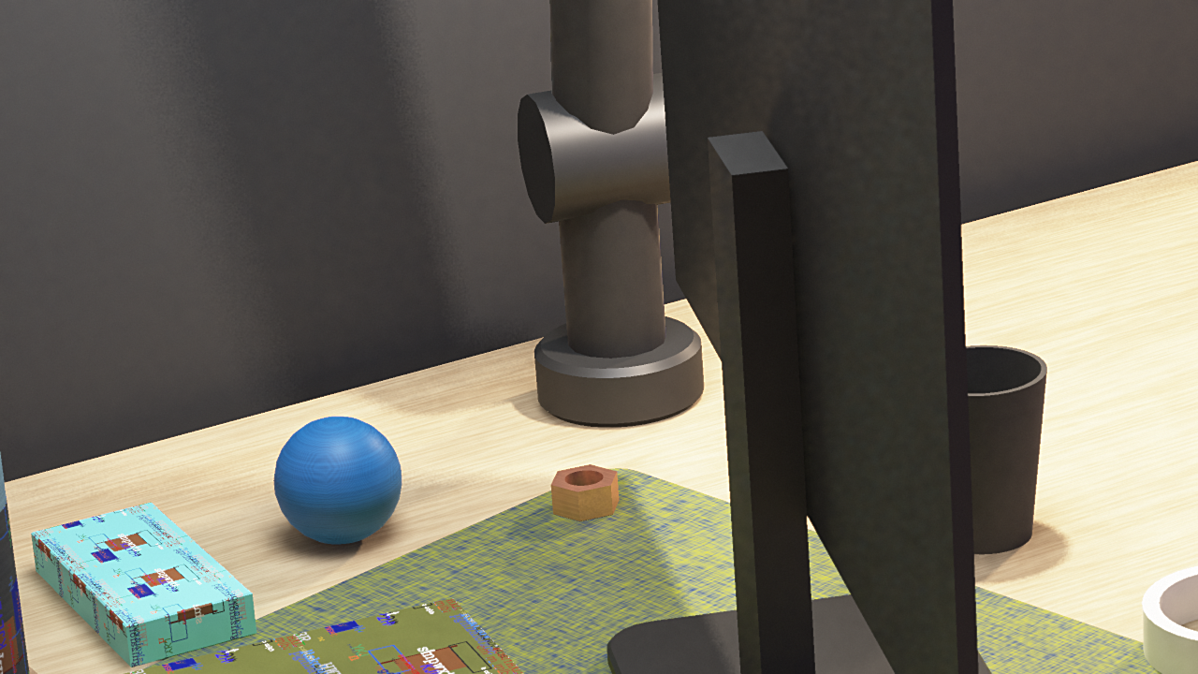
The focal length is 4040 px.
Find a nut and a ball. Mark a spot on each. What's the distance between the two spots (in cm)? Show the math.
Nut: at (585, 492), depth ≈ 211.0 cm
Ball: at (338, 479), depth ≈ 207.0 cm
Gap in the image plane ≈ 12.7 cm
Depth gap = 211.0 - 207.0 = 4.0 cm
Distance = √(gap in the image plane² + depth gap²) = √(12.7² + 4.0²) = 13.3 cm
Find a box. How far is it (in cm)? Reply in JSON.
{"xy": [143, 584], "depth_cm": 202.0}
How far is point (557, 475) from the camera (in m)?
2.13
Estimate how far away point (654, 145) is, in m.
2.19
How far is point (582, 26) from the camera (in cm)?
215.4
